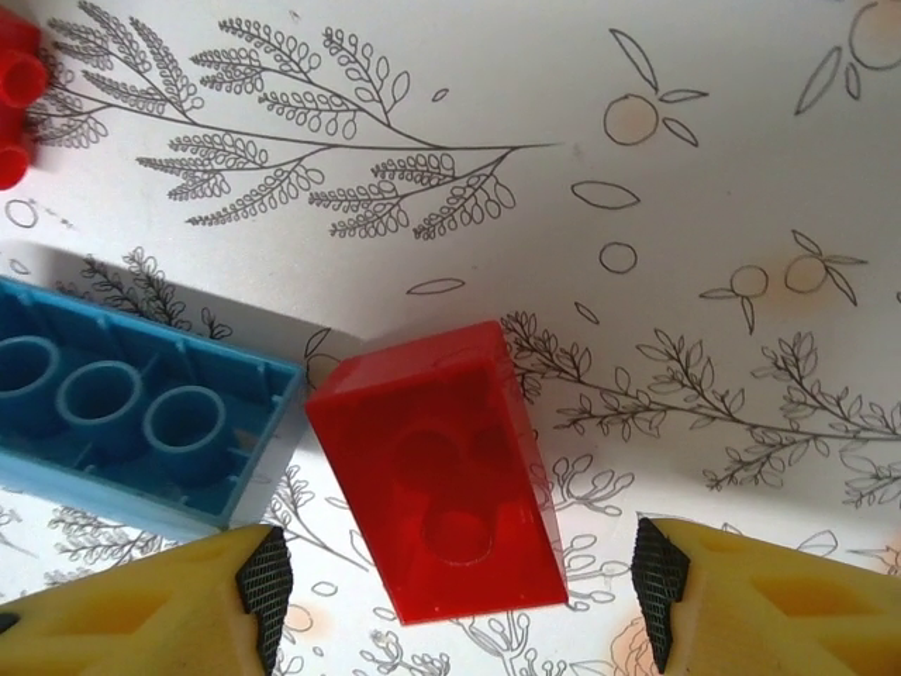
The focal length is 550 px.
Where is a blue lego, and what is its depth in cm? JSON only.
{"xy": [164, 430], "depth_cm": 10.0}
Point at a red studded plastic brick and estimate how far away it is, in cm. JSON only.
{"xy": [420, 421], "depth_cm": 8.9}
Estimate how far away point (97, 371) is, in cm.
10.0
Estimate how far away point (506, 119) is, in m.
0.091
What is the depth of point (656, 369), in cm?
10.2
